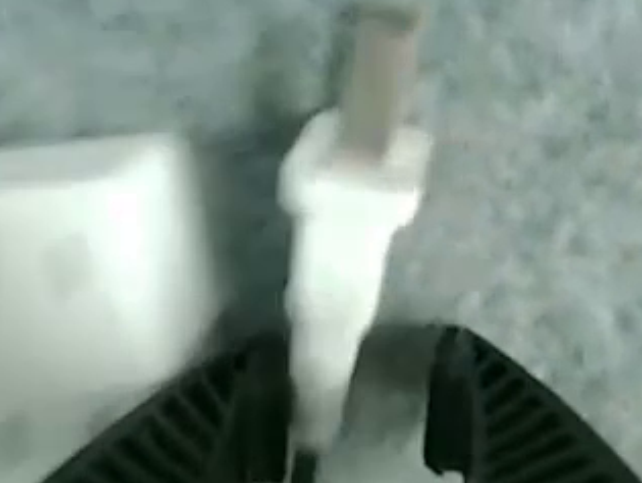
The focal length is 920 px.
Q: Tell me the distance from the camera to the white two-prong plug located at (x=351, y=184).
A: ~102 millimeters
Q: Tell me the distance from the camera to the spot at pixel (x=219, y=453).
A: ~104 millimeters
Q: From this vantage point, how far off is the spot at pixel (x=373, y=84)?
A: ~108 millimeters
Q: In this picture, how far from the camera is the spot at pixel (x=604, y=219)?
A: ~114 millimeters
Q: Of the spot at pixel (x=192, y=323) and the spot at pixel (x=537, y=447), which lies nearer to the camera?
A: The spot at pixel (x=537, y=447)
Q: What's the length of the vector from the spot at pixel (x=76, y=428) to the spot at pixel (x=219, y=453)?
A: ~23 millimeters
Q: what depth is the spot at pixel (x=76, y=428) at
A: ~116 millimeters
